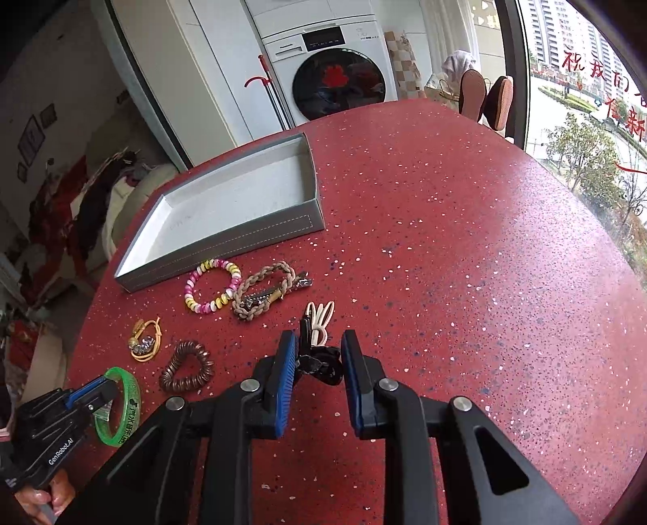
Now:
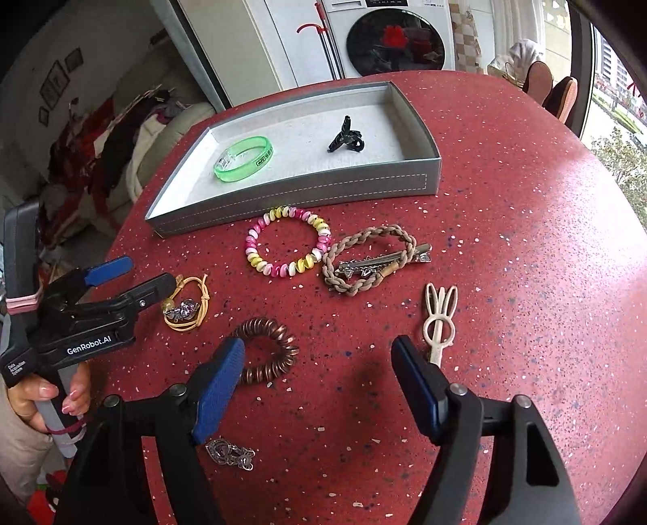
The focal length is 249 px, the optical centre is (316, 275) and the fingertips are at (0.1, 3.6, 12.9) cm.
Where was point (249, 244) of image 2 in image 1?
[187, 291]
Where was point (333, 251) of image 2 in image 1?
[240, 289]
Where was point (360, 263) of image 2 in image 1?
[257, 295]
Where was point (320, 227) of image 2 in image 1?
[233, 271]
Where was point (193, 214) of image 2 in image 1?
[149, 271]
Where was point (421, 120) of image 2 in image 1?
[314, 166]
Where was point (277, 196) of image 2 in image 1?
[203, 251]
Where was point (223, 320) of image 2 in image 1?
[170, 349]
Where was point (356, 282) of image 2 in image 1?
[251, 310]
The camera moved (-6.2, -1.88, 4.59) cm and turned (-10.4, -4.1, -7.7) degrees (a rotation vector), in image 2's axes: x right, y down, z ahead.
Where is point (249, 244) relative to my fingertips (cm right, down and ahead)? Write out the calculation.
Same point in image 1: (187, 291)
Lens distortion: too large to triangulate
Depth by eye ≈ 19.4 cm
Right of the camera ≈ -5.4 cm
Down from the camera ≈ -2.5 cm
From the fingertips = (right, down, depth) - fingertips = (-5.4, -2.5, 19.4) - (0.1, 3.6, 12.9) = (-5.5, -6.1, 6.5) cm
Between the fingers? no
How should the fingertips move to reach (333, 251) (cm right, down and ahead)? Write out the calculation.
Same point in image 1: (240, 289)
Lens distortion: small
With the camera's turn undone = (240, 289) rotated by (10.4, 4.1, 7.7) degrees = (260, 235)
Disparity in x = 260 - 333 = -73 px
Pixels from centre = 260 - 316 = -56 px
Depth = (focal length × move right - pixels from centre × move ahead) / disparity = (249 × (-6.2) - (-56) × 4.59) / (-73) = (-1543.8 - (-257.04)) / (-73) = -1286.76 / (-73) = 17.6 cm
Right of the camera = (x - centre x) × depth / focal length = (333 - 316) × 17.6 / 249 = 1.2 cm
Down from the camera = (y - centre y) × depth / focal length = (251 - 275) × 17.6 / 249 = -1.7 cm
From the fingertips = (right, down, depth) - fingertips = (1.2, -1.7, 17.6) - (0.1, 3.6, 12.9) = (1.1, -5.3, 4.7) cm
Between the fingers? no
